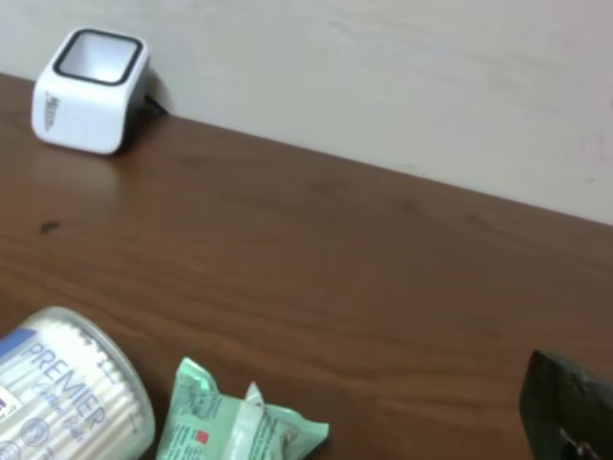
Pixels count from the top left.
how far away is the spot at pixel (344, 424) from the spot at pixel (608, 184)
(in centimeters) Use a full sentence.
Answer:
The estimated distance from the spot at pixel (344, 424) to the spot at pixel (608, 184) is 45.6 centimetres.
How far do you reckon the spot at pixel (564, 251) is from the spot at pixel (399, 58), in centimeters? Reply in plain English.
Answer:
Straight-line distance, the spot at pixel (564, 251) to the spot at pixel (399, 58): 25.5 centimetres.
In this picture, how far from the camera is the spot at pixel (608, 184), in centimeters? Use a full sentence.
Answer:
As far as I can tell, the spot at pixel (608, 184) is 60.9 centimetres from the camera.
Say which is nearer to the lens: the spot at pixel (564, 251) or the spot at pixel (95, 257). Use a full sentence.
Answer:
Of the spot at pixel (564, 251) and the spot at pixel (95, 257), the camera is closer to the spot at pixel (95, 257).
Say the depth of the spot at pixel (435, 200). (in centimeters) Use a full sentence.
Answer:
In this image, the depth of the spot at pixel (435, 200) is roughly 58.7 centimetres.
Could you check if the spot at pixel (344, 424) is closer to the camera than 20 centimetres?
Answer:
no
The spot at pixel (399, 58) and the spot at pixel (58, 261): which one is nearer to the camera? Use a full sentence.
Answer:
Looking at the spot at pixel (399, 58) and the spot at pixel (58, 261), the camera sits closer to the spot at pixel (58, 261).
Compute the norm of the vector from the spot at pixel (95, 257) to the spot at pixel (58, 261). (in centimeters) Use a full sentence.
Answer:
The distance of the spot at pixel (95, 257) from the spot at pixel (58, 261) is about 2.6 centimetres.
